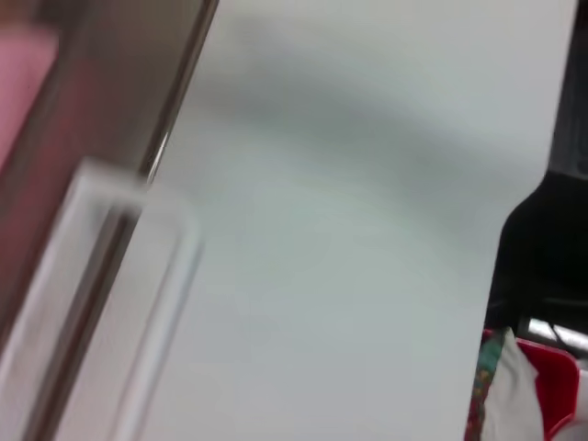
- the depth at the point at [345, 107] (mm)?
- 447 millimetres
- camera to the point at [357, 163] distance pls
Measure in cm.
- 43.8 centimetres
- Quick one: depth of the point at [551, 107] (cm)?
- 47.9 centimetres
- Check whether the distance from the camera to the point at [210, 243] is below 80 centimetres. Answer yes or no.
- yes
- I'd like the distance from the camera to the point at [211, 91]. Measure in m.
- 0.437 metres
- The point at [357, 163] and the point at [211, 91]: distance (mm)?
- 127 millimetres
